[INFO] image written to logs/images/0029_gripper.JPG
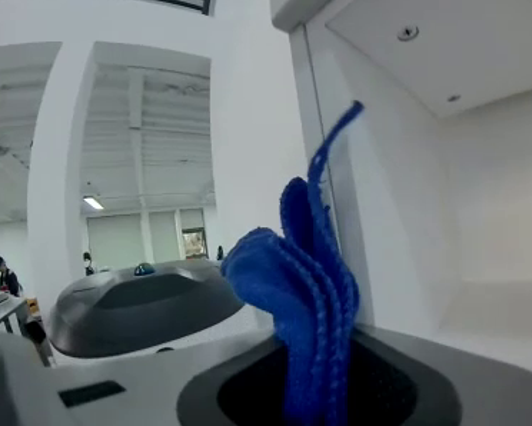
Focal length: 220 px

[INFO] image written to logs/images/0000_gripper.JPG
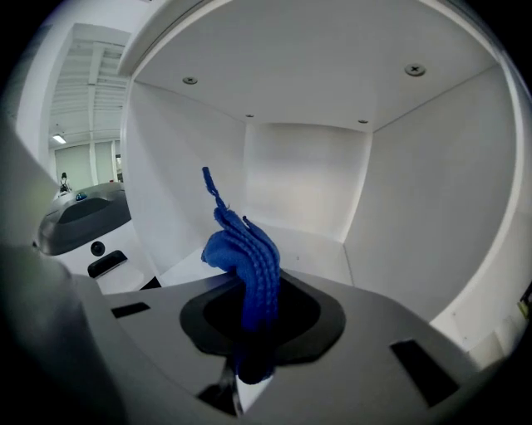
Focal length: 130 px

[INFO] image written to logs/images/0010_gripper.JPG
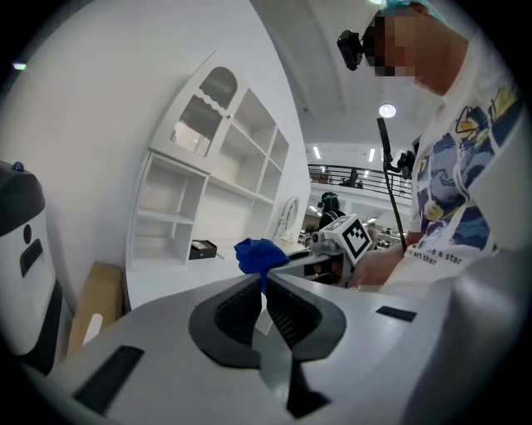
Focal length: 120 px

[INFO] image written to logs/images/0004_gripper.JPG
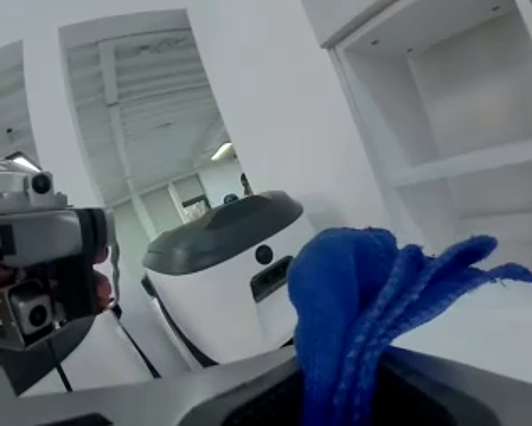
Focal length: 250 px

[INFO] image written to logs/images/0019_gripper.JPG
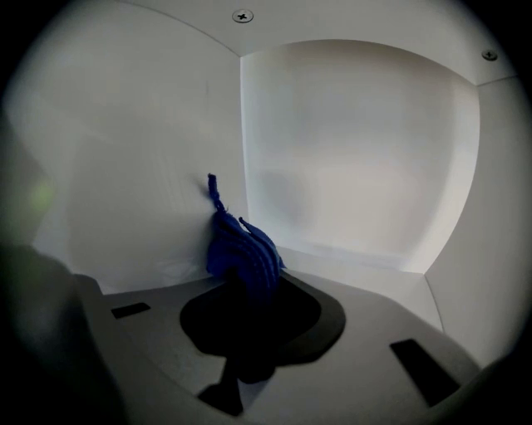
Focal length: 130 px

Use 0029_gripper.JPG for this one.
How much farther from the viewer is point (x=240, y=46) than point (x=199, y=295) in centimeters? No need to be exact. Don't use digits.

Forty-five centimetres.

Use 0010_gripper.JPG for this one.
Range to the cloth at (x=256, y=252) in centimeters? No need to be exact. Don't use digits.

Eighteen centimetres.

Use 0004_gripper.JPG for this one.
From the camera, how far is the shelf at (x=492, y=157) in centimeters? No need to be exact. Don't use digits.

Twenty-three centimetres.

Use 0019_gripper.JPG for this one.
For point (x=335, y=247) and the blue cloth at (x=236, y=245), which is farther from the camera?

Point (x=335, y=247).

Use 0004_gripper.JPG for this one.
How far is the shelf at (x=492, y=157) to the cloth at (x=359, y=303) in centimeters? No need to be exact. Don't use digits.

Twenty-nine centimetres.

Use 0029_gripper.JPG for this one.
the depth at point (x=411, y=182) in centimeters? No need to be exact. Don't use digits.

Fourteen centimetres.

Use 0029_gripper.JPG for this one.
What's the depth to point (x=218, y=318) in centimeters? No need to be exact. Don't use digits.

Forty-five centimetres.

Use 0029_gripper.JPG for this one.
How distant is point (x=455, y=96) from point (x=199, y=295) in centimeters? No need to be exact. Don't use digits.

Fifty-five centimetres.

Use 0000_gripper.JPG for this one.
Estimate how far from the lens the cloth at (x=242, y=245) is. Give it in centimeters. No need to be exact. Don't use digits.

Nine centimetres.

